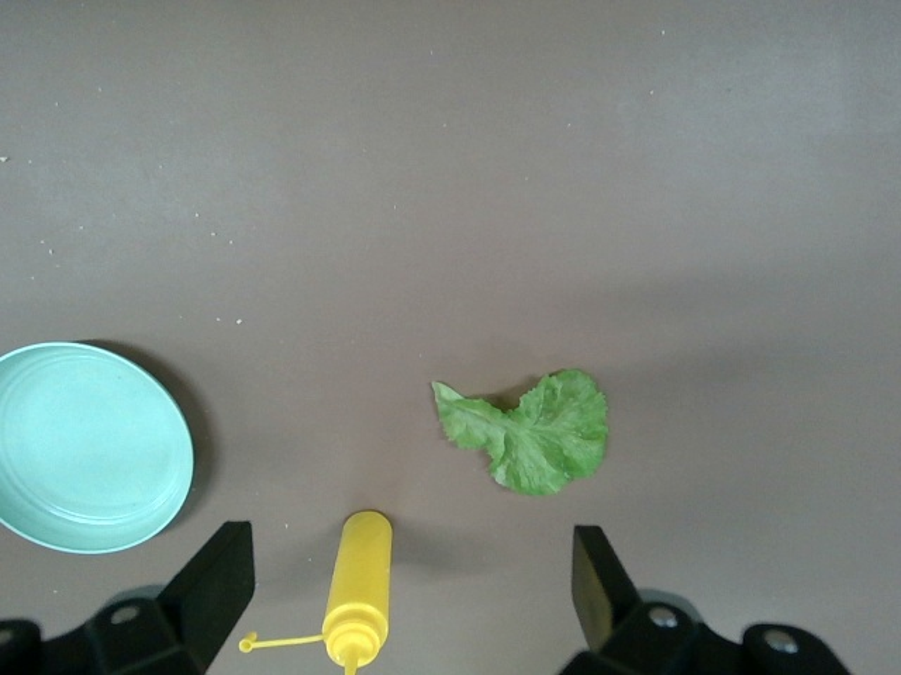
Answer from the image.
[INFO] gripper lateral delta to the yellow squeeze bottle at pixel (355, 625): Left: 6 cm.
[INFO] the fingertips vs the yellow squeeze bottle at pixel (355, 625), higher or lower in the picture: Higher.
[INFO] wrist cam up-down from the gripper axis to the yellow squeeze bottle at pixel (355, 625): Down: 17 cm.
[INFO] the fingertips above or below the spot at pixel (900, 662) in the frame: Above.
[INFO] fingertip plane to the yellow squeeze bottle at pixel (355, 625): 20 cm.
